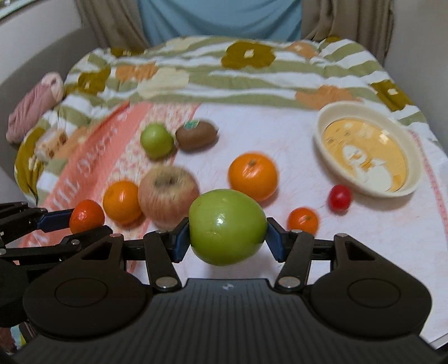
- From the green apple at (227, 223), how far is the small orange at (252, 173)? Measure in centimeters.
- About 12.1 cm
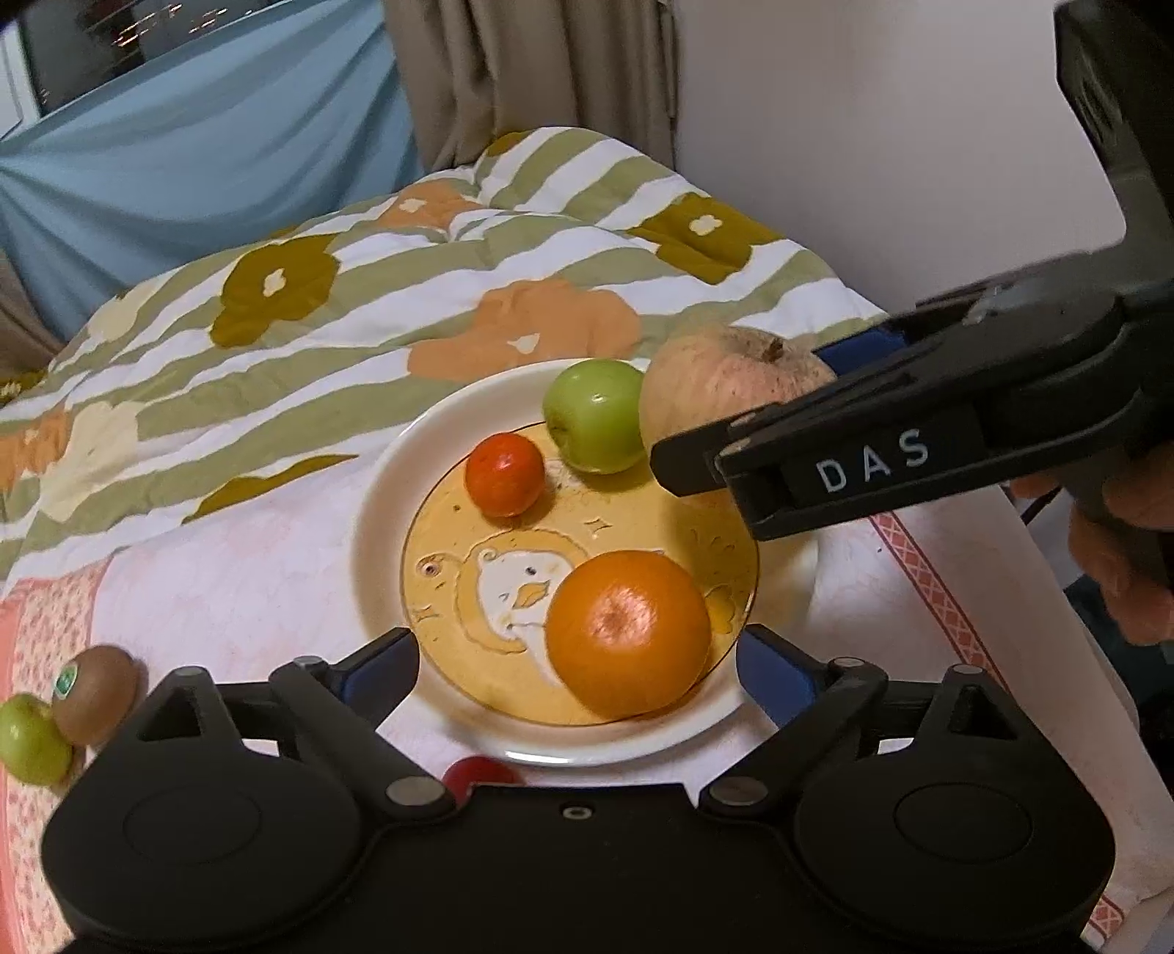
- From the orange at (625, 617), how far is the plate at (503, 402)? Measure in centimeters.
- About 14.7 cm
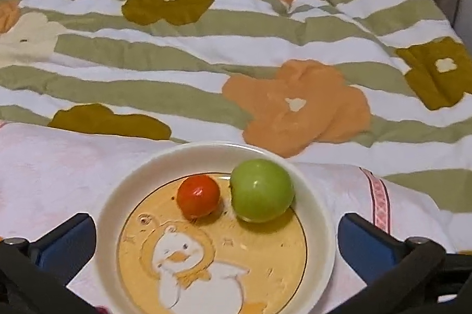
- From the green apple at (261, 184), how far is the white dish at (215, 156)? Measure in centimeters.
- About 7.0 cm
